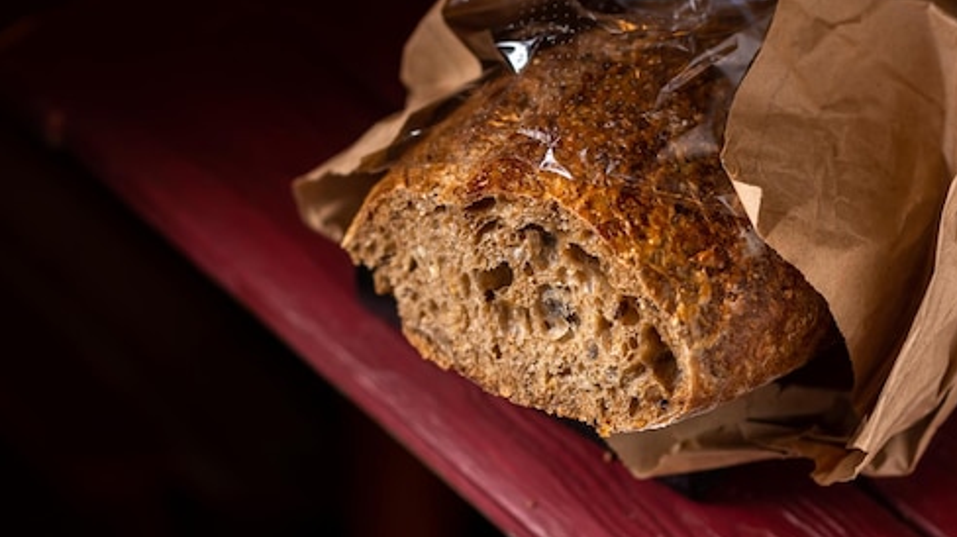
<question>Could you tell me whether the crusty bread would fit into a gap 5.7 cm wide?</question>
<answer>No.</answer>
